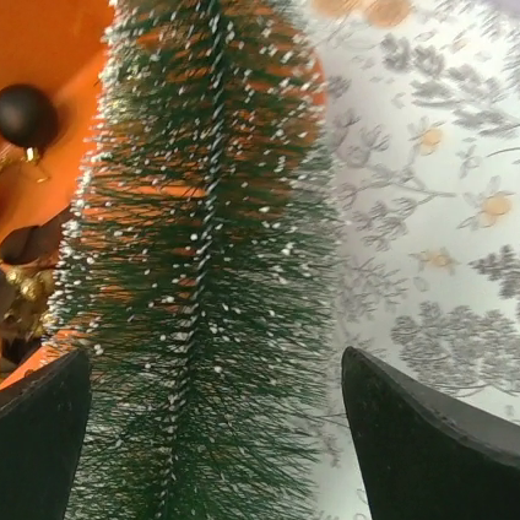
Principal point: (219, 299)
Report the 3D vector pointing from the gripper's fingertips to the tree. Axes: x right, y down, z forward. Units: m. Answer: (-0.008, -0.029, 0.033)
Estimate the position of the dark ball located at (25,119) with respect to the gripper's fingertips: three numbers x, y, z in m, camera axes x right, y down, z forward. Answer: (-0.141, -0.151, 0.200)
